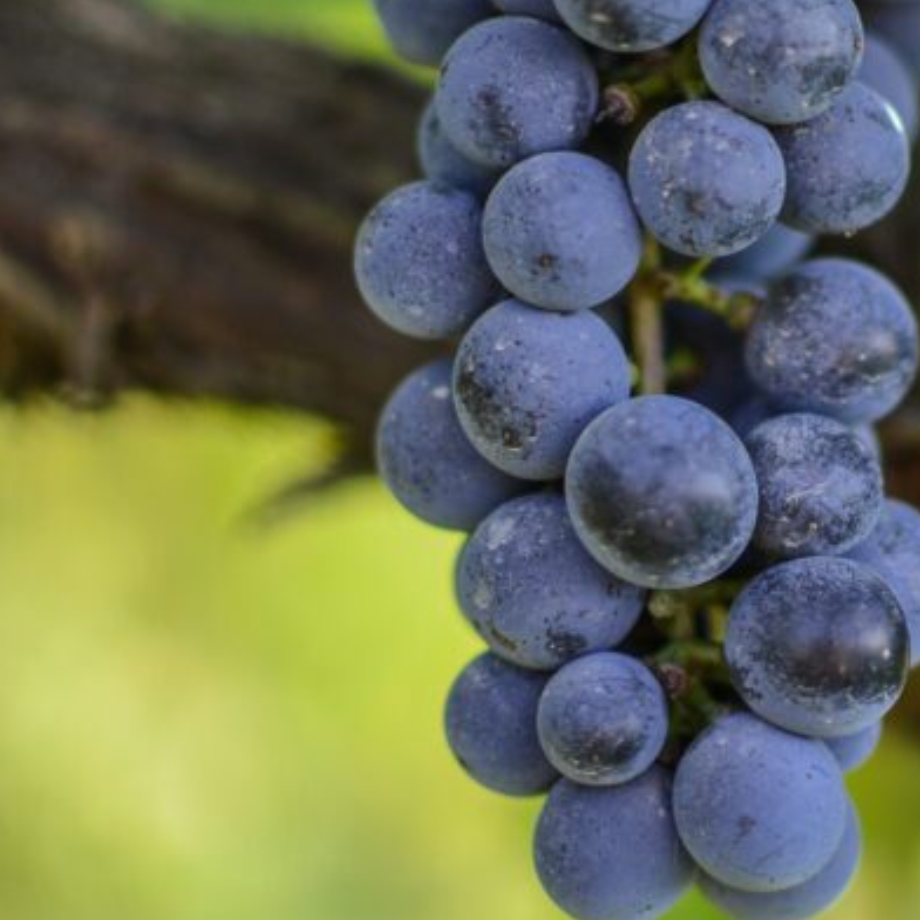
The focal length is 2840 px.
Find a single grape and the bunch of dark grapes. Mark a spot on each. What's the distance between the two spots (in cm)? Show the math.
Single grape: pixel (663, 491), depth ≈ 21.4 cm
Bunch of dark grapes: pixel (681, 221), depth ≈ 22.2 cm
Offset in the image plane ≈ 2.1 cm
Depth offset = 22.2 - 21.4 = 0.8 cm
Straight-line distance = √(offset in the image plane² + depth offset²) = √(2.1² + 0.8²) = 2.2 cm
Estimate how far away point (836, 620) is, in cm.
21.9
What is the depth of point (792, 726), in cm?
22.3
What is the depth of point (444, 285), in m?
0.23
